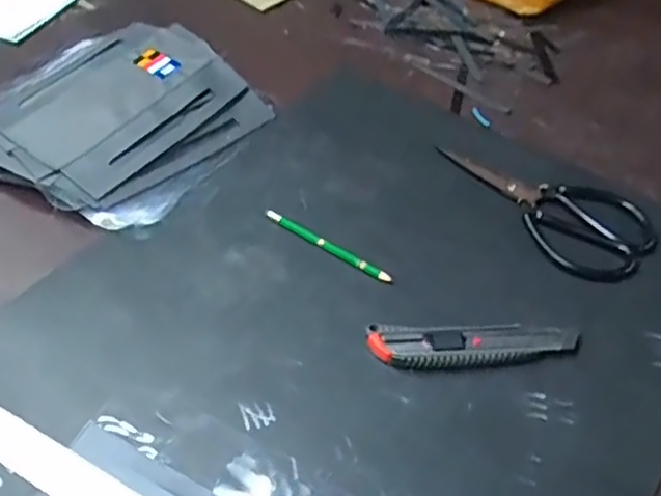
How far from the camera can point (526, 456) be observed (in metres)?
0.446

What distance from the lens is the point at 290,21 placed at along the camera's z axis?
33.40 inches

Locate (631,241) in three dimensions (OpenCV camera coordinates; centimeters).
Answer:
(27.1, -0.6, 57.1)

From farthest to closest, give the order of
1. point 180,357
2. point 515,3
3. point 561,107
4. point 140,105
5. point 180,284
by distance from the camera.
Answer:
point 515,3 → point 561,107 → point 140,105 → point 180,284 → point 180,357

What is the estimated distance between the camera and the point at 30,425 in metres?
0.452

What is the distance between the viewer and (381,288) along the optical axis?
544 mm

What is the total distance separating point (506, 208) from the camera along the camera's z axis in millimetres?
607

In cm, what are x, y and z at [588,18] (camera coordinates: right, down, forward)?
(33.4, -29.7, 82.1)

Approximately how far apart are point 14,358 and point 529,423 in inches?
15.50

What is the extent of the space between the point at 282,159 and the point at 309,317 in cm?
20.5

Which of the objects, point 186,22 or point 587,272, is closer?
point 587,272

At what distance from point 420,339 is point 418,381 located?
0.104ft

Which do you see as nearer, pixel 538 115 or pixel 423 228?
pixel 423 228

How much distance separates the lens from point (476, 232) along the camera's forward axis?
0.583 m

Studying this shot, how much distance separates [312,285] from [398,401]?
0.128 metres

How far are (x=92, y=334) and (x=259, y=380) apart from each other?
0.144 meters

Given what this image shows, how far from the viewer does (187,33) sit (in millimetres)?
727

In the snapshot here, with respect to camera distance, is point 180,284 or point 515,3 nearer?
point 180,284

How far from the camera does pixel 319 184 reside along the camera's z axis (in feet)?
2.070

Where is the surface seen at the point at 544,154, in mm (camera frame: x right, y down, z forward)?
(227, -100, 675)

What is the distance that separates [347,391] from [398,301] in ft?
0.312

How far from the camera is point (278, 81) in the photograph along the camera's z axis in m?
0.756

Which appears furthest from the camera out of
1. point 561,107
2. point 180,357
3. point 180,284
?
point 561,107
